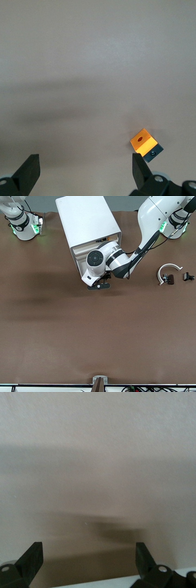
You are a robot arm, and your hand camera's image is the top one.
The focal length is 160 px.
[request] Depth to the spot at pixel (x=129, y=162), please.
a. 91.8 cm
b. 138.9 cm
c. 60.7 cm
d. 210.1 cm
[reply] c
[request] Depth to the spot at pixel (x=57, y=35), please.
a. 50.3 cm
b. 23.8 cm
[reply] a
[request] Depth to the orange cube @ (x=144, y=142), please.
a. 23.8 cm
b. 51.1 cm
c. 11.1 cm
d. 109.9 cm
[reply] b
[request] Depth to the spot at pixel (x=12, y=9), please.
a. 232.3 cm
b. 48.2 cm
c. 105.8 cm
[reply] b
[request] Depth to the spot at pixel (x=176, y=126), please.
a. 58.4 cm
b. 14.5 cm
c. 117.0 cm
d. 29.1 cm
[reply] a
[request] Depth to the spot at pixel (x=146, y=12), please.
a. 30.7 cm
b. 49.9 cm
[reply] b
